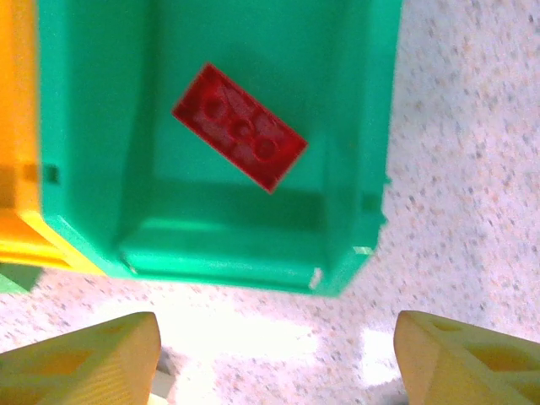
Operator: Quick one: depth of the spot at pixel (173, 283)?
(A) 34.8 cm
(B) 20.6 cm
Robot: (B)
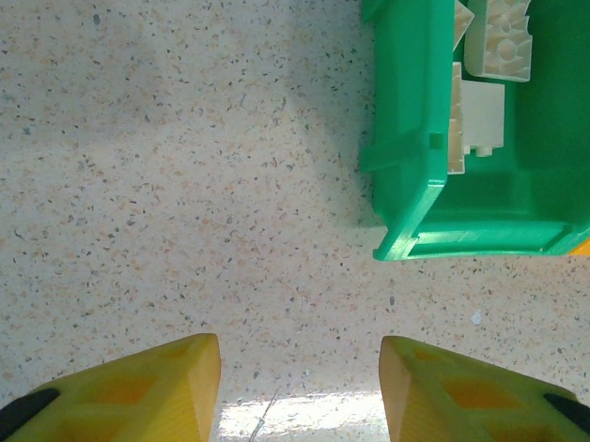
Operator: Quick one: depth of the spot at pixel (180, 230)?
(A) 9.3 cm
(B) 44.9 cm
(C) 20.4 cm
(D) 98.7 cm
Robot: (C)
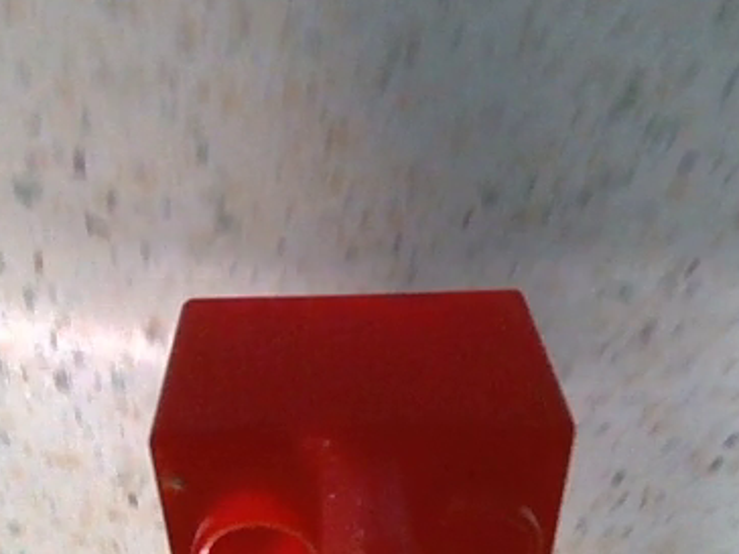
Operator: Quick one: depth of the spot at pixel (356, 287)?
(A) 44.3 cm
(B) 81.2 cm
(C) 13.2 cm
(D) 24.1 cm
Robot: (C)
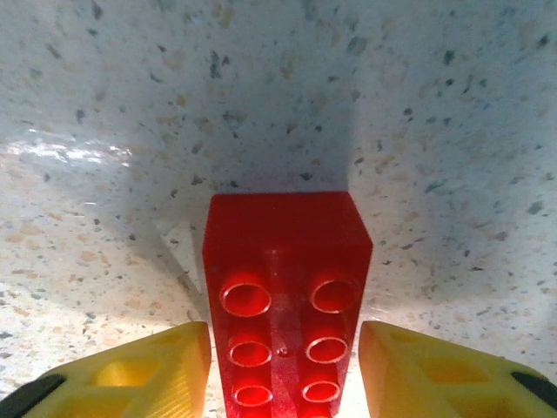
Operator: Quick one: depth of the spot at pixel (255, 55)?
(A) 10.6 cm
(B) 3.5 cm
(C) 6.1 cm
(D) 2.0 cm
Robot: (C)
